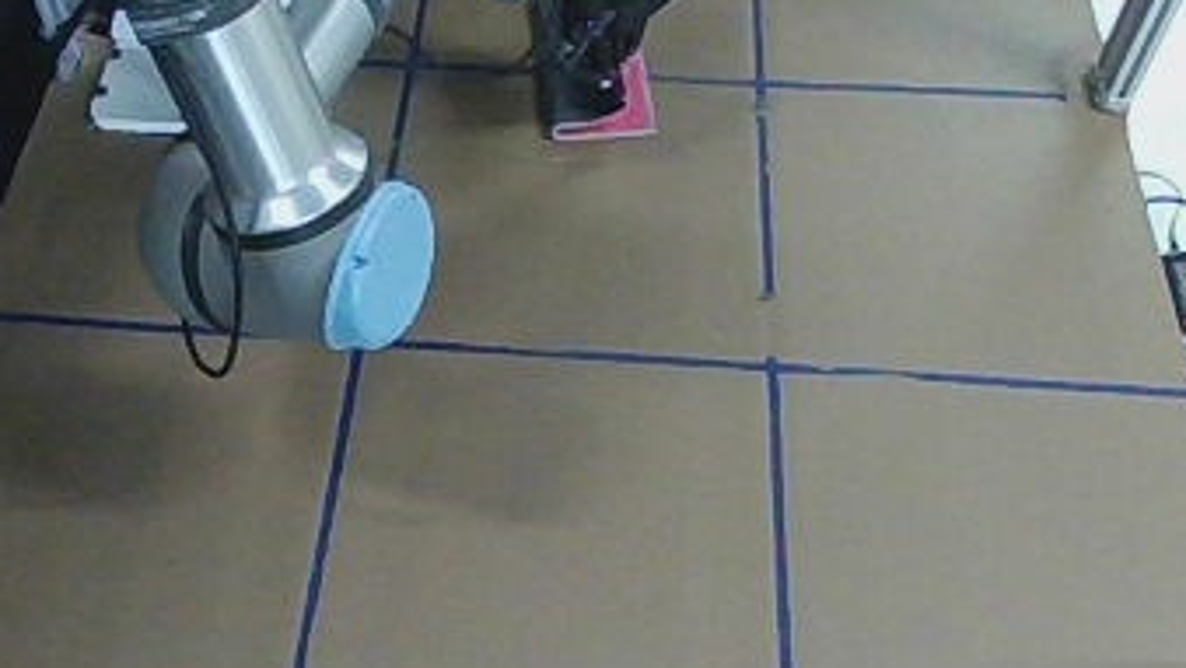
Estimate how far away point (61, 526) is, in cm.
113.7
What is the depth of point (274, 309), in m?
0.883
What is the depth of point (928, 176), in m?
1.389
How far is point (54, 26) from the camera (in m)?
1.430
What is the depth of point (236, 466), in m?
1.166
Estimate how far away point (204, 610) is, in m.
1.088
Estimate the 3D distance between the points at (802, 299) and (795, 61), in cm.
35.2
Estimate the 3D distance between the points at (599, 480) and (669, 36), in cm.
60.7
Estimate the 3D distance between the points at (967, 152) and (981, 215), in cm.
9.3
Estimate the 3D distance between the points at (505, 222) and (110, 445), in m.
0.453
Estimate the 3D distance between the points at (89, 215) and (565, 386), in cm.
53.6
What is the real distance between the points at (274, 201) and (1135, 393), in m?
0.844
